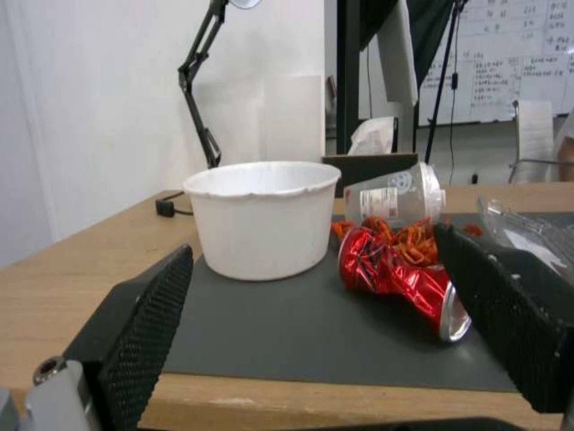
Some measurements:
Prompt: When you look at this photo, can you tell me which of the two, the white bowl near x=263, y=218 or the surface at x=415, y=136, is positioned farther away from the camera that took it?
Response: surface at x=415, y=136

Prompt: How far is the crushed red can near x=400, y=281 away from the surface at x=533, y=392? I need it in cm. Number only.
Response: 19

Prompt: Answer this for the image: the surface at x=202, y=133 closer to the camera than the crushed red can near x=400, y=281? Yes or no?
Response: No

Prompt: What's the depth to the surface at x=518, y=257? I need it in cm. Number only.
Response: 9

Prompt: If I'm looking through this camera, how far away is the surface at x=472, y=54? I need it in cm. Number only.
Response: 229

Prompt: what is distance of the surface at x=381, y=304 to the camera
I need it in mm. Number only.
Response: 307

